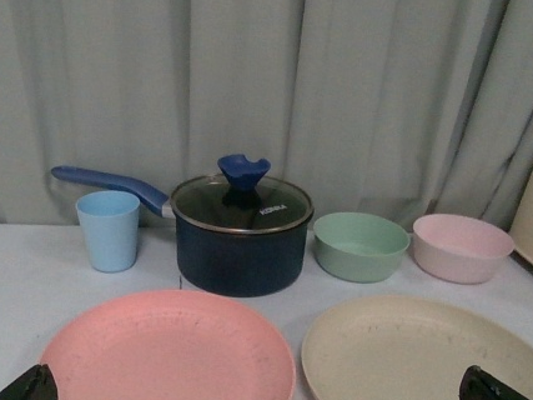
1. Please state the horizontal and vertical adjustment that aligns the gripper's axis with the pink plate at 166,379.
left 41 mm, down 252 mm
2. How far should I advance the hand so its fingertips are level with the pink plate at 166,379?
268 mm
